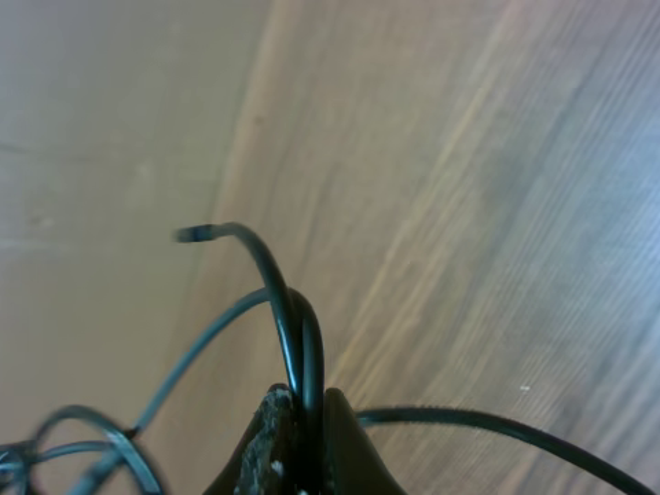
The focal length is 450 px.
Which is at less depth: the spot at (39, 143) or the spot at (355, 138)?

The spot at (355, 138).

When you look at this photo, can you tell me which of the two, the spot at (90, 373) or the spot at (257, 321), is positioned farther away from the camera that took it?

The spot at (90, 373).

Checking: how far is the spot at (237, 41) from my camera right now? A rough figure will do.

581 millimeters.

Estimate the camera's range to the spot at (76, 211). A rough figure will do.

605 millimeters.

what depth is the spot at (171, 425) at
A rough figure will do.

779 millimeters.

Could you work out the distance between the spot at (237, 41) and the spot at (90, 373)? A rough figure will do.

596 millimeters.

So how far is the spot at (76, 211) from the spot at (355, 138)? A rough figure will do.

426 millimeters.

